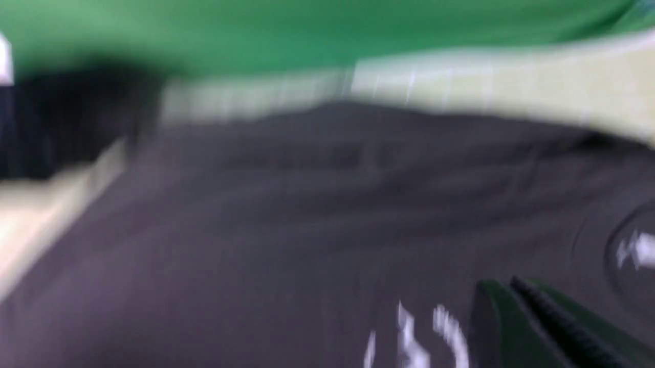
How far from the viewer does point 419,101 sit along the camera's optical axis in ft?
1.85

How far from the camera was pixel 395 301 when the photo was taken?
379mm

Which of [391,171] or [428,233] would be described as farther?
[391,171]

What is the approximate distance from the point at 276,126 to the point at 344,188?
0.15 metres

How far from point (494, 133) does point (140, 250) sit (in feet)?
1.29

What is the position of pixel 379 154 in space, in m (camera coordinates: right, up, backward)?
(0.047, 0.042, -0.510)

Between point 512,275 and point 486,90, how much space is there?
0.26 m

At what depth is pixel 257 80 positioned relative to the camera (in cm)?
68.4

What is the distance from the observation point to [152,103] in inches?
26.81

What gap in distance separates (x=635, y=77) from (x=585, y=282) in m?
0.28

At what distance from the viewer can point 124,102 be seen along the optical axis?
0.67m

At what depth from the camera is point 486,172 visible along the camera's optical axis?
456 millimetres

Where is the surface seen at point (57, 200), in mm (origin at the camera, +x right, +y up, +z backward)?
(-351, -10, -586)

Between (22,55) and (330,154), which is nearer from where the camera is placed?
(330,154)

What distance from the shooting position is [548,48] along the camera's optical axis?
577mm

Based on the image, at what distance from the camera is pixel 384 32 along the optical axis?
0.62 m

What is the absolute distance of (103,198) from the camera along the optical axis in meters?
0.57

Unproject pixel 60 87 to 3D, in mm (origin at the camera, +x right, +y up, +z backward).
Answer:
(-375, 143, -631)

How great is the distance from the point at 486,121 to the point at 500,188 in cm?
10.5

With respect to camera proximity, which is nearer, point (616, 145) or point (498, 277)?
point (498, 277)

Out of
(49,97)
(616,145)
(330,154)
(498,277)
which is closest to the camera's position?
(498,277)

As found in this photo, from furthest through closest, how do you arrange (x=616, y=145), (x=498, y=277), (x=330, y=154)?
(x=330, y=154), (x=616, y=145), (x=498, y=277)

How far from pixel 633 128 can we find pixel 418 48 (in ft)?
0.96
